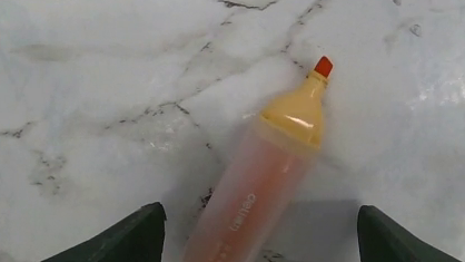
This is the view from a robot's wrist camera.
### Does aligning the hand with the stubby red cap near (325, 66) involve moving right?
Yes

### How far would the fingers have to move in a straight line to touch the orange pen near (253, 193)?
0.011 m

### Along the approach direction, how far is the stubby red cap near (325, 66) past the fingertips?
0.035 m

